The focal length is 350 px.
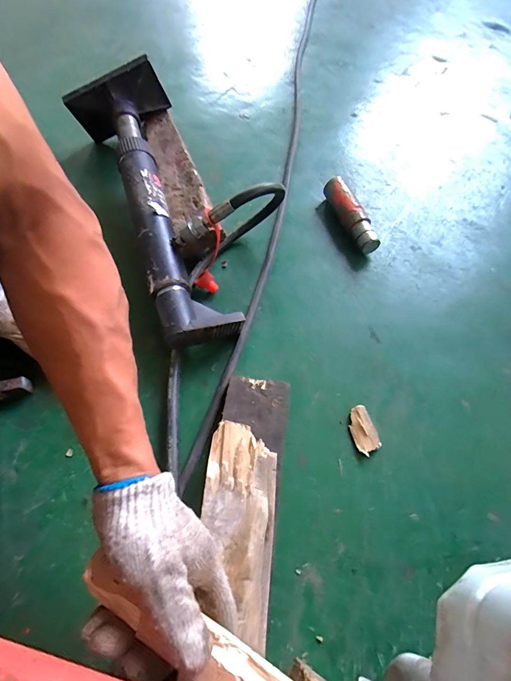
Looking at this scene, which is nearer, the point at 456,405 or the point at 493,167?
the point at 456,405

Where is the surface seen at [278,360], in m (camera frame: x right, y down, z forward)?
(0.031, 0.027, 0.473)

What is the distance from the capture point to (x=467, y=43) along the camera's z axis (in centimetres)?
95.5

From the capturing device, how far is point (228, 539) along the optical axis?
0.32m

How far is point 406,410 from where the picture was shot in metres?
0.45

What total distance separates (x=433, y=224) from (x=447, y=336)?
0.702 feet

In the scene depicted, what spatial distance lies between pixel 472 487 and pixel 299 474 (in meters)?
0.21

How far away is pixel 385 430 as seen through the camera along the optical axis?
0.44 meters

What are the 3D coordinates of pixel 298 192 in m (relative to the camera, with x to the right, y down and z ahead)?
(0.076, -0.265, 0.628)

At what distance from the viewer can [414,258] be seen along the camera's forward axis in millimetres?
566

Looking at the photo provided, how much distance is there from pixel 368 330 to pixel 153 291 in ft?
1.00

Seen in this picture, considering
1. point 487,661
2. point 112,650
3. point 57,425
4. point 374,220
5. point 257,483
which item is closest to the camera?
point 487,661

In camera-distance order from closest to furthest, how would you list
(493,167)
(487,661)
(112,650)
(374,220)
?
1. (487,661)
2. (112,650)
3. (374,220)
4. (493,167)

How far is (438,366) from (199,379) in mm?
327

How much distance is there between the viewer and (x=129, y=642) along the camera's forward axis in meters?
0.25

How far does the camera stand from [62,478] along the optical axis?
39.7 centimetres

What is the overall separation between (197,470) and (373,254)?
0.42m

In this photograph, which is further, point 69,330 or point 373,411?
point 373,411

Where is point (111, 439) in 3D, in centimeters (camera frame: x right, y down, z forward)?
(-10.9, 7.5, 26.6)

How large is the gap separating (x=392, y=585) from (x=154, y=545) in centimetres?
27.1

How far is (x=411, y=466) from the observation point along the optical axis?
1.402 ft

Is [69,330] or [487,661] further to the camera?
[69,330]

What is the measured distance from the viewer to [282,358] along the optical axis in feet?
1.56
